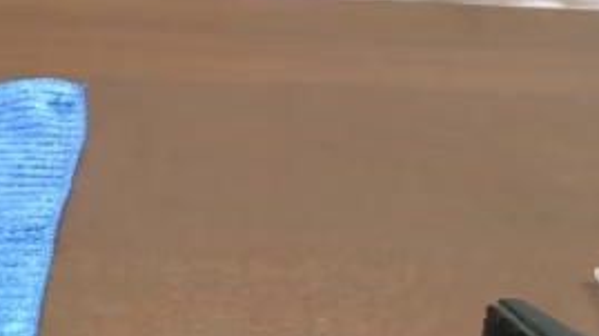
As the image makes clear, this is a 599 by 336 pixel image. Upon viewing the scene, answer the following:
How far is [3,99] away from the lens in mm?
425

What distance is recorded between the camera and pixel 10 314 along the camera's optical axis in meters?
0.303

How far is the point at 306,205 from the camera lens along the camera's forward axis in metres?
0.397

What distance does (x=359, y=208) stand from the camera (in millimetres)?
402

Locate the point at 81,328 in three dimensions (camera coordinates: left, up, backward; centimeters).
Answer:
(9.4, -6.9, -30.7)

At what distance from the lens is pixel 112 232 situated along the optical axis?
13.97 inches

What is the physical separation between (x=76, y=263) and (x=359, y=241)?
0.141m

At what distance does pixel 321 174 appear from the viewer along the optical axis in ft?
1.382

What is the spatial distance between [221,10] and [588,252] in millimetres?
318

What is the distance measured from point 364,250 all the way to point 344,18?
0.270m

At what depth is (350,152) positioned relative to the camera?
1.450 feet

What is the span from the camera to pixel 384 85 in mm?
513

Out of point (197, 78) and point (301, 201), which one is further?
point (197, 78)

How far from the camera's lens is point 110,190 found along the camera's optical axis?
0.381 m

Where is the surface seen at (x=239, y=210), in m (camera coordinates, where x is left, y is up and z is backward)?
(0.033, -0.022, -0.385)

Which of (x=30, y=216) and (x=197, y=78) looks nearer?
(x=30, y=216)

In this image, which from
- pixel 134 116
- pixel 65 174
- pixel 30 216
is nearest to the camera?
pixel 30 216

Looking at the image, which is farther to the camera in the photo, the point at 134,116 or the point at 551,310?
the point at 134,116

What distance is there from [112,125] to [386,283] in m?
0.183

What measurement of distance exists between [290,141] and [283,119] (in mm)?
25

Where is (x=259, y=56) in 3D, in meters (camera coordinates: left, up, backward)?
(0.030, 0.081, -0.524)

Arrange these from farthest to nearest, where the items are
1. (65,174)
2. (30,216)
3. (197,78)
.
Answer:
(197,78) → (65,174) → (30,216)

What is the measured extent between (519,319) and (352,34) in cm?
49.2
